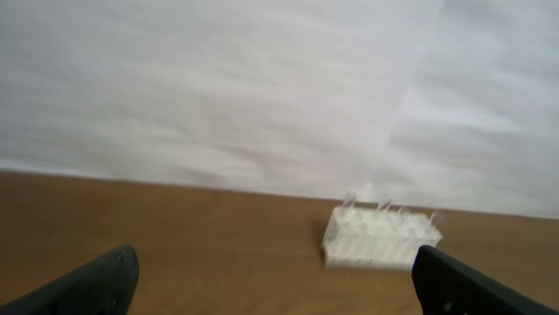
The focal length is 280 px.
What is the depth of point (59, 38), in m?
0.456
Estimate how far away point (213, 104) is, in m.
0.525
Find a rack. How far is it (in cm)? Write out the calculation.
Position in the image: (380, 238)
Edges: (324, 234), (441, 240)
Size in the image = sqrt((441 - 324)**2 + (240 - 234)**2) = 117 px
Real size ~ 19.5 cm
Distance from the camera = focal length * real size / size in the image = 280 * 19.5 / 117 = 46.7 cm
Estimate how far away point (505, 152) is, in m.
0.612
